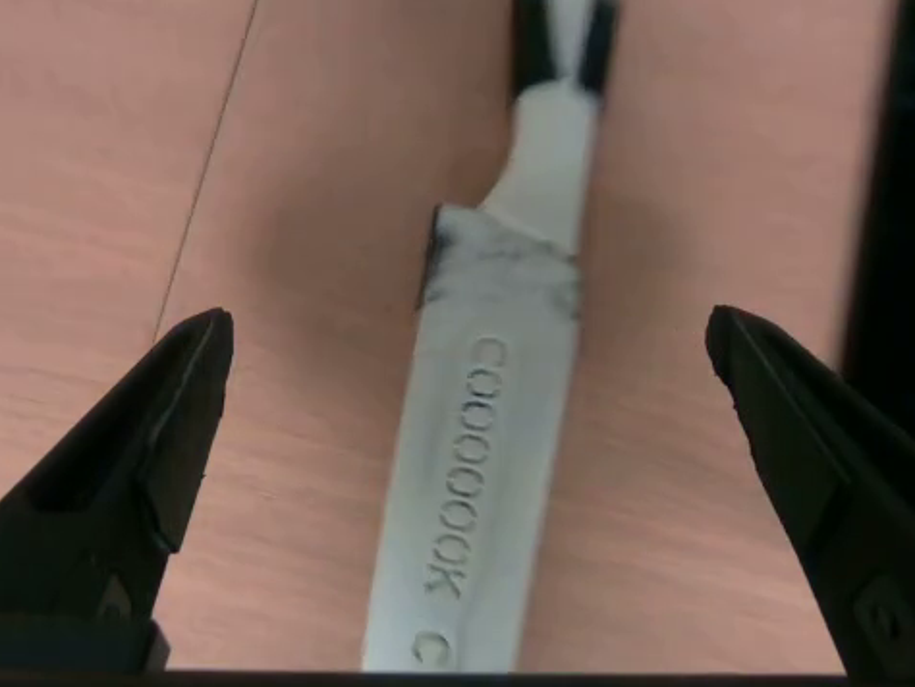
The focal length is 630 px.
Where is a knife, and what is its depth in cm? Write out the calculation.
Location: (493, 473)
Opposite edges: (419, 321), (575, 347)
Apparent size = sqrt((575 - 419)^2 + (347 - 321)^2) = 158 px
Actual size: about 4.6 cm
Depth = focal length * actual size / apparent size = 630 * 4.6 / 158 = 18.3 cm
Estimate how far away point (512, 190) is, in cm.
18.8
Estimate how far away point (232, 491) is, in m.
0.189
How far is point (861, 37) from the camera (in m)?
0.218
